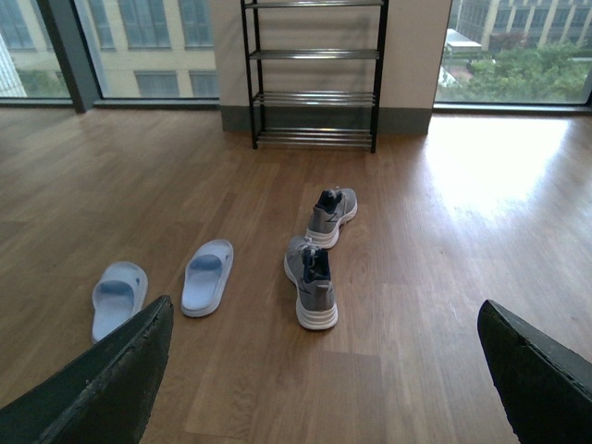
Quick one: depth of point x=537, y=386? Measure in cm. Close to 7.8 centimetres.
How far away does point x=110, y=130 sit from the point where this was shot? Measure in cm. Point x=110, y=130 sits about 178.1 centimetres away.
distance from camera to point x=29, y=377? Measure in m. 0.663 metres.
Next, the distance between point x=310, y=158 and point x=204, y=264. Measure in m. I'd say 0.752 metres.
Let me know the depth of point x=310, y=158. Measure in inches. It's roughly 57.9 inches from the lens.
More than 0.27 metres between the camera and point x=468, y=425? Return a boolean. true
